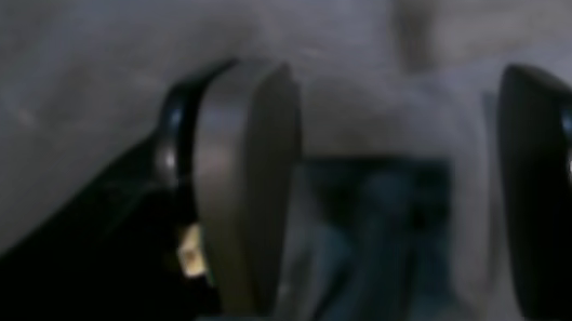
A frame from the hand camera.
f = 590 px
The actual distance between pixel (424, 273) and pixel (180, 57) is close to 8 cm.
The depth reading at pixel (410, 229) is 15 cm.
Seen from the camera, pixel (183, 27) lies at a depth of 15 cm.
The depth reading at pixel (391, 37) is 14 cm.
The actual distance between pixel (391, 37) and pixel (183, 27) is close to 5 cm.
